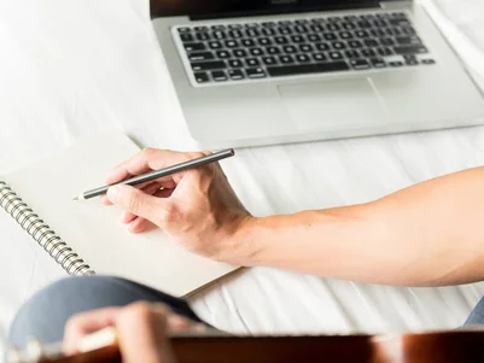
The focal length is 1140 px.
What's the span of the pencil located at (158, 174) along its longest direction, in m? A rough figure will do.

0.16 metres

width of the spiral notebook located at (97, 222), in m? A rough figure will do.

0.14 metres

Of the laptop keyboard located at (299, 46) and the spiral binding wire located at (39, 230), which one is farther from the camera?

the laptop keyboard

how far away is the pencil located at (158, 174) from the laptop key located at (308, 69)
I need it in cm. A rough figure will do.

30 centimetres

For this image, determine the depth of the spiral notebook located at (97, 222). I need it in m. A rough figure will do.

1.14 metres

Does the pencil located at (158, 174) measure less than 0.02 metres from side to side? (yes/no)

yes

